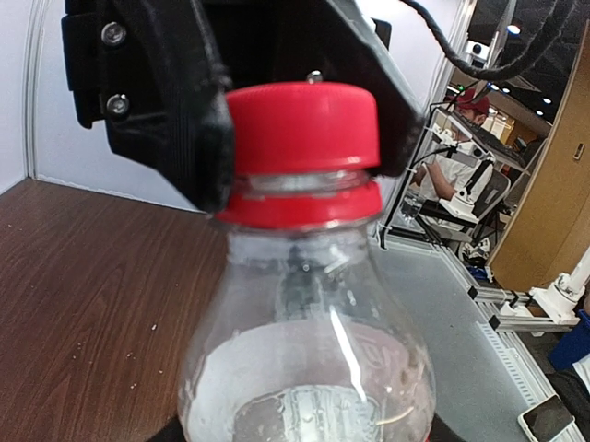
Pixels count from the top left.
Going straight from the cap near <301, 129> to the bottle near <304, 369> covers 42 millimeters.
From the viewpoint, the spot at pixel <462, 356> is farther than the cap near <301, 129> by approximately 454 millimeters.
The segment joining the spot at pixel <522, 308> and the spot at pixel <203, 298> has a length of 834 millimeters.
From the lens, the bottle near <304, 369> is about 53 millimeters away.
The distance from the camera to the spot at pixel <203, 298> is 479 millimeters.
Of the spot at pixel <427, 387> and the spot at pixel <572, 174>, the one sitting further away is the spot at pixel <572, 174>.
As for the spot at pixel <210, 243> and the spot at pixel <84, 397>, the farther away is the spot at pixel <210, 243>.
